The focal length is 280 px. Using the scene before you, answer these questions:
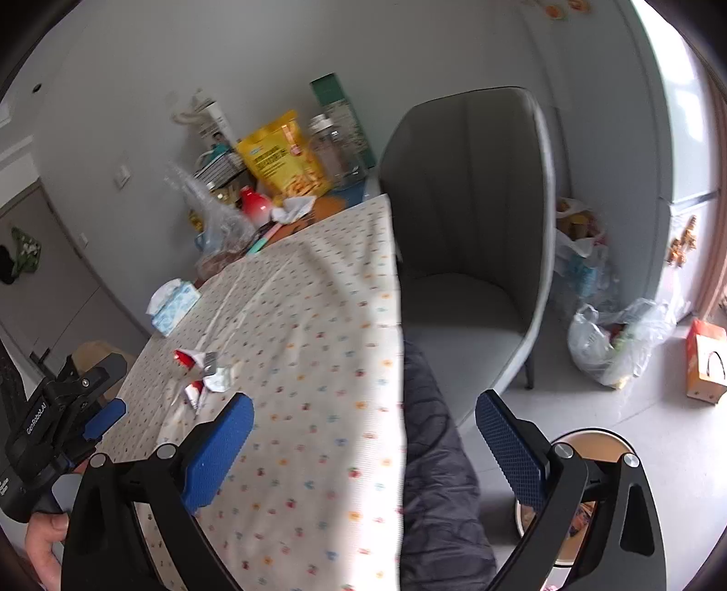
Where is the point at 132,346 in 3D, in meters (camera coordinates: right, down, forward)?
(-1.614, 0.324, 1.449)

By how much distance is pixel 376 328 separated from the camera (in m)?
0.264

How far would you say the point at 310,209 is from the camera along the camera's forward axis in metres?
0.731

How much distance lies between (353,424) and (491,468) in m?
0.732

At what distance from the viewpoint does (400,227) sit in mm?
743

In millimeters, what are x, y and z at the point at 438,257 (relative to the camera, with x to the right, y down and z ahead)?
(205, -106, 745)

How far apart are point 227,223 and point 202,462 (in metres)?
0.769

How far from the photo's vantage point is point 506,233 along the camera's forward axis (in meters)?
0.525

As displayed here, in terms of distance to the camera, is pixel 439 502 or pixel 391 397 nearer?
pixel 391 397

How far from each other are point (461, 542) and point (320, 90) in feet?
3.427

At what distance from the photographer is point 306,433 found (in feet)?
0.669

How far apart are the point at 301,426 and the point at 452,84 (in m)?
1.004

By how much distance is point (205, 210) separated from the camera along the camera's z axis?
2.192ft

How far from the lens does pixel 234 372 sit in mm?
311

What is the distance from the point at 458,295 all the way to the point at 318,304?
43.3 centimetres

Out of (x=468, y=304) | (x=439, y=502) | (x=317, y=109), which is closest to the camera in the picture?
(x=439, y=502)

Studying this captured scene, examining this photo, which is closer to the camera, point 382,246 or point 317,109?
point 382,246

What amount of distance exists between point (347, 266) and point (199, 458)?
1.092 ft

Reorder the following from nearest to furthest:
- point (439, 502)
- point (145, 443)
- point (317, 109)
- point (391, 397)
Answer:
1. point (391, 397)
2. point (439, 502)
3. point (145, 443)
4. point (317, 109)

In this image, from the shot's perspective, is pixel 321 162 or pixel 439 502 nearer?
pixel 439 502

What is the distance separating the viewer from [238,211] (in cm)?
73.1

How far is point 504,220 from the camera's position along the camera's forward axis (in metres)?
0.518

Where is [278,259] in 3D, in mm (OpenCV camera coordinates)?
(-167, -72, 534)
